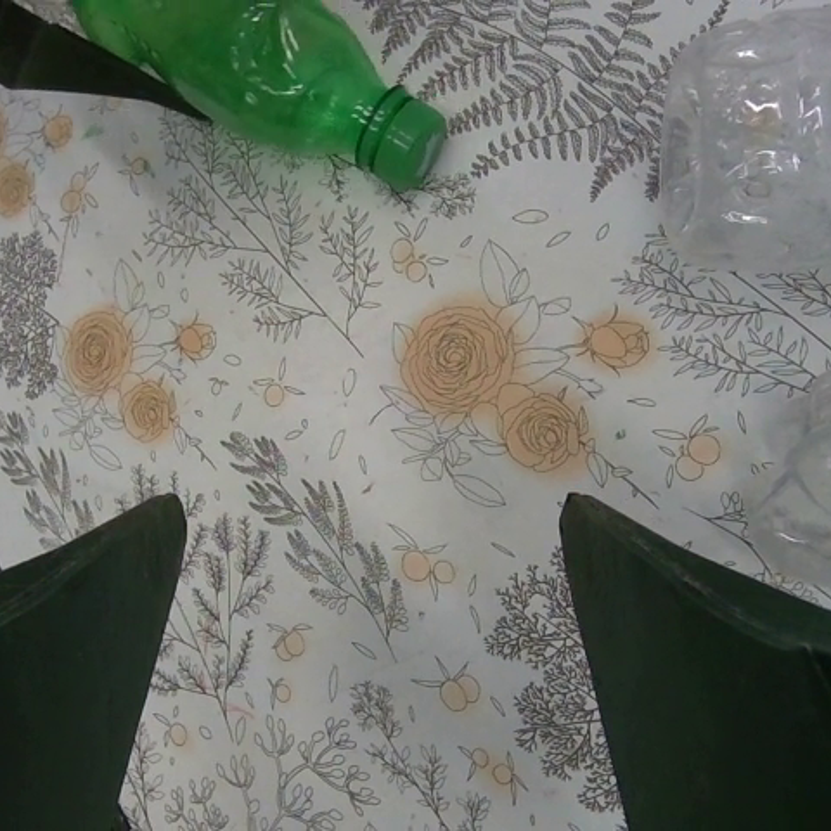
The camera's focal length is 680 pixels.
If the green bottle at <276, 70> were slid straight up to the top edge of the photo, would it still be in the left half? -> yes
Suppose wrapping paper unrolled sideways across the frame reached the green cap at <402, 139> first and the green bottle at <276, 70> second. Which edge, right or left, did it start at? -> right
